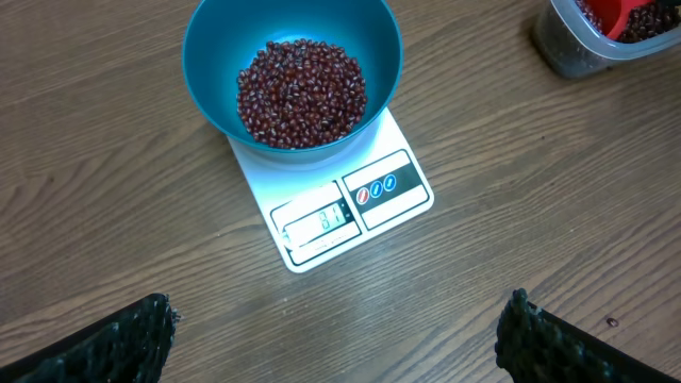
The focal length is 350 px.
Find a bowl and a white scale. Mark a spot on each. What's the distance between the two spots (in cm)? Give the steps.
Bowl: at (232, 27), depth ≈ 29.7 cm
White scale: at (334, 201), depth ≈ 31.8 cm
Gap across the image ≈ 17.5 cm
Depth gap = 31.8 − 29.7 = 2.1 cm
Distance = √(gap across the image² + depth gap²) = √(17.5² + 2.1²) = 17.6 cm
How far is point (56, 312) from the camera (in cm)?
30.3
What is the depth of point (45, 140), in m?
0.341
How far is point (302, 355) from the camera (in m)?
0.304
